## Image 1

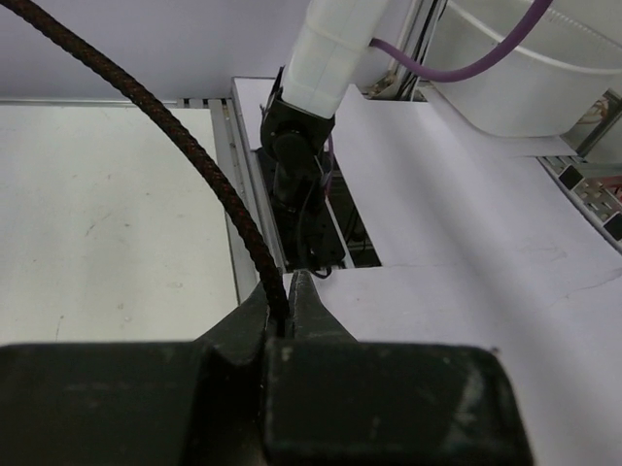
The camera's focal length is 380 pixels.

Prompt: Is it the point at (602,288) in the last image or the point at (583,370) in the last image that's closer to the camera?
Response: the point at (583,370) in the last image

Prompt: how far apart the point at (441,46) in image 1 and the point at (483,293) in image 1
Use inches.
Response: 18.1 inches

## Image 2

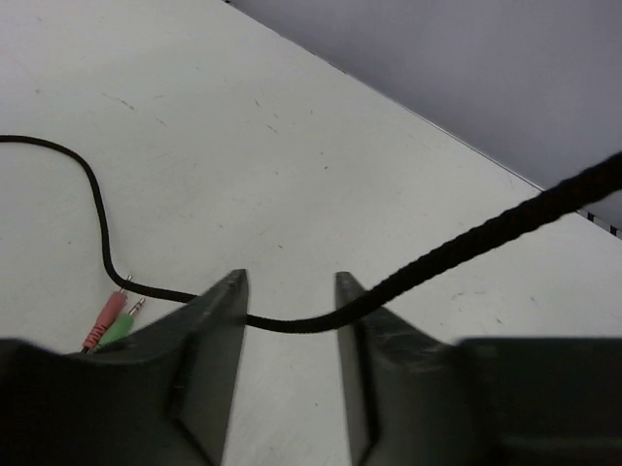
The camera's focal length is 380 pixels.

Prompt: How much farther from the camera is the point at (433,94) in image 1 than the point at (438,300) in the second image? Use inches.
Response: 17.5 inches

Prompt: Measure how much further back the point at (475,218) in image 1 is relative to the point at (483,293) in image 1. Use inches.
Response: 3.3 inches

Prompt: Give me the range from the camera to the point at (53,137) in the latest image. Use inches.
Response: 11.6 inches

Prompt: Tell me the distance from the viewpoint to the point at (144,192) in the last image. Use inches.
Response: 11.2 inches

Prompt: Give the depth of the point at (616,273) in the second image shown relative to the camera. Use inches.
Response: 14.9 inches

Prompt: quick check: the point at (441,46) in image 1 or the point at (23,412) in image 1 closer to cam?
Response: the point at (23,412) in image 1

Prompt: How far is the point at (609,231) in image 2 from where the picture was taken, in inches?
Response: 18.3 inches

